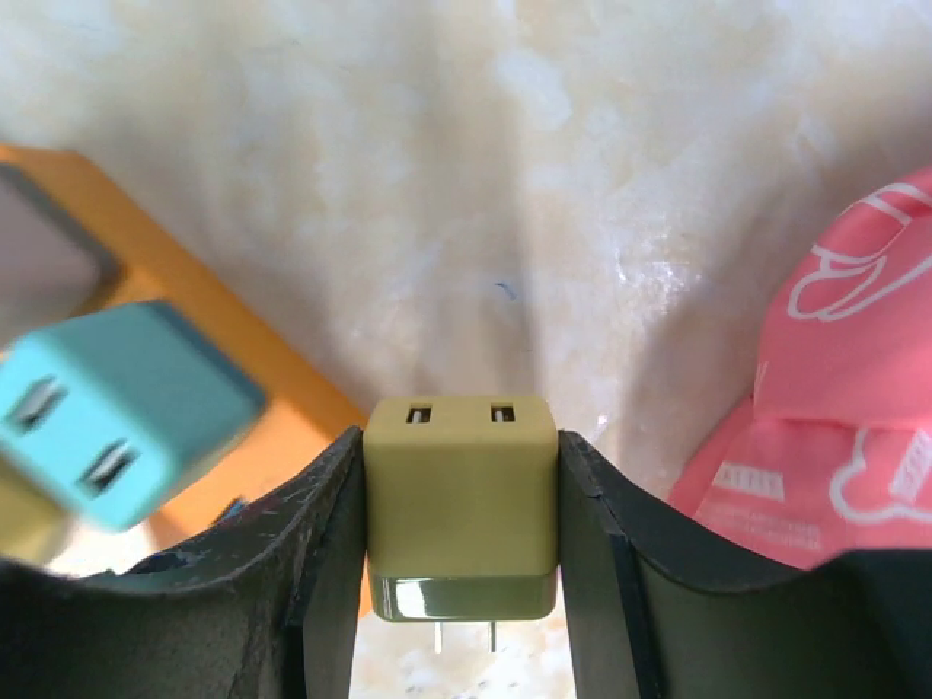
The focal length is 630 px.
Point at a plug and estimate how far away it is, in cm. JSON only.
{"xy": [115, 404], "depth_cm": 11.9}
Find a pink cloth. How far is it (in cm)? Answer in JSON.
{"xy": [912, 436], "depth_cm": 11.1}
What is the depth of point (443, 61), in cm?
17.5
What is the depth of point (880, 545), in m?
0.115
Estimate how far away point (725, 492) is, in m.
0.142
